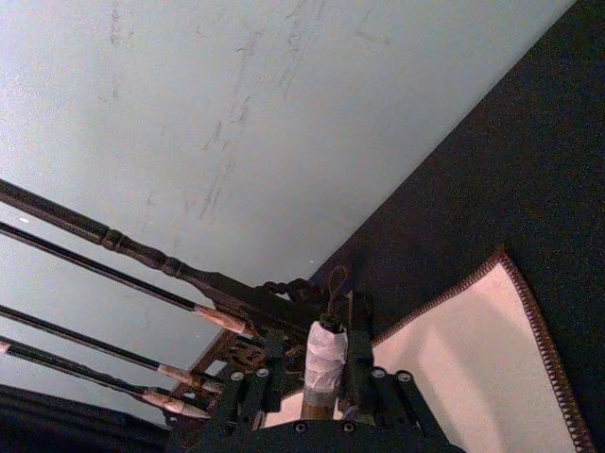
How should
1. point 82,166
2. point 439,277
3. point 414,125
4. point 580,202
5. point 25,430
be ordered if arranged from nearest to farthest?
point 580,202, point 439,277, point 414,125, point 82,166, point 25,430

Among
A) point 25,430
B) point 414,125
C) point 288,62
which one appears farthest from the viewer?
point 25,430

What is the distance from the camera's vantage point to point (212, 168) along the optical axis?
0.389 meters

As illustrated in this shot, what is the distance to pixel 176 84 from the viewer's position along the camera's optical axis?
0.329 meters

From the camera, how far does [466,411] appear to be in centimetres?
18.8

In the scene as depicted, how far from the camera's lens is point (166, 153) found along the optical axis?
382mm

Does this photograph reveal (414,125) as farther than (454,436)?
Yes

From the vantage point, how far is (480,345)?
0.646 ft

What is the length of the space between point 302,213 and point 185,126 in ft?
0.502

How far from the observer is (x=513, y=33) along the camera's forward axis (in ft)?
0.893

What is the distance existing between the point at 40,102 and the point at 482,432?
44.0 centimetres

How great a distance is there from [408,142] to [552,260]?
0.621 ft

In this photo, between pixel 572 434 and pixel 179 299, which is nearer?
pixel 572 434

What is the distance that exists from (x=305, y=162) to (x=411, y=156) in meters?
0.102

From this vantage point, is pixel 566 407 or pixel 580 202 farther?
pixel 580 202

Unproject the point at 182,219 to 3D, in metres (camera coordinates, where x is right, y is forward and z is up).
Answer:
(-0.142, 0.448, 0.009)

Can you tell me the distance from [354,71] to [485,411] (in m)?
0.255

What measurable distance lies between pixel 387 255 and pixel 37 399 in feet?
3.300

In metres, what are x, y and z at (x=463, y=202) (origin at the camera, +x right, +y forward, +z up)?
(0.116, 0.264, 0.017)

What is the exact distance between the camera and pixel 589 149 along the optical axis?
0.189 m

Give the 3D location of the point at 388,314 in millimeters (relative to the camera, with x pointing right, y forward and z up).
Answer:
(68, 290, -69)

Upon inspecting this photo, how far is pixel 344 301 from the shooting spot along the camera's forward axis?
0.310m

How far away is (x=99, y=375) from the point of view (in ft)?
1.247
